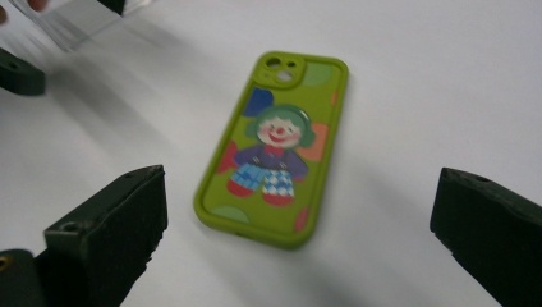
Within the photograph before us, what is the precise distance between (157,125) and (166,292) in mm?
123

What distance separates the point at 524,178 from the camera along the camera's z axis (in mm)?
166

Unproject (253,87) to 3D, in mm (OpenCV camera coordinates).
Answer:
(-13, -51, 216)

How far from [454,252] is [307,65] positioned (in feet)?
0.574

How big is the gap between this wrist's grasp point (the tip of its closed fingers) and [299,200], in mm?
56

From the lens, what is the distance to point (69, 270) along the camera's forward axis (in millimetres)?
55

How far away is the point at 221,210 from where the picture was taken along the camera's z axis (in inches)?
6.54

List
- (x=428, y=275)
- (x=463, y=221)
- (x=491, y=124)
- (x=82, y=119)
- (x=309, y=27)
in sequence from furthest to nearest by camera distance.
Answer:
(x=309, y=27) → (x=82, y=119) → (x=491, y=124) → (x=428, y=275) → (x=463, y=221)

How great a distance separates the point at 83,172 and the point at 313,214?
0.561ft

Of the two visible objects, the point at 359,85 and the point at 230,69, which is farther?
the point at 230,69

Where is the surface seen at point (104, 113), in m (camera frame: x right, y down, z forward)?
(-0.141, -0.034, 0.235)

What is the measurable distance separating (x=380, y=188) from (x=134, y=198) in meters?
0.145

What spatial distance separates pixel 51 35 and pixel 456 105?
402 millimetres

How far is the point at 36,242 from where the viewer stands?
180mm

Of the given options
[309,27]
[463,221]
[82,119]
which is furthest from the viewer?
[309,27]

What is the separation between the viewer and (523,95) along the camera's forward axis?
7.83 inches

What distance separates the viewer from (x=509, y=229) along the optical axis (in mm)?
66

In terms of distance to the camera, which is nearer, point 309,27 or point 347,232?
point 347,232

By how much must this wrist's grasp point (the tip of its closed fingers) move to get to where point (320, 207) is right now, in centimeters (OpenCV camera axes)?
(2.2, 2.7, 5.8)

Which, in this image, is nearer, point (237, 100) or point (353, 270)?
point (353, 270)

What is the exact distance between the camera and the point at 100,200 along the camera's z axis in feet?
0.219

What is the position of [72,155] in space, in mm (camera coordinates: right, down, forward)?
(-154, 2, 214)

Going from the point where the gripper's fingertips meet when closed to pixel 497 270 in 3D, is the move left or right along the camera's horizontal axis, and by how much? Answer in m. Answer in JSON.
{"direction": "right", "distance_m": 0.048}

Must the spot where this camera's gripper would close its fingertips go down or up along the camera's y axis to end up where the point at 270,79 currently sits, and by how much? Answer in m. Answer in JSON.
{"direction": "up", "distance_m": 0.064}

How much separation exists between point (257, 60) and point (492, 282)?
207 millimetres

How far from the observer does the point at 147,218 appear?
0.077 m

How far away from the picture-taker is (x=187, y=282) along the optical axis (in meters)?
0.156
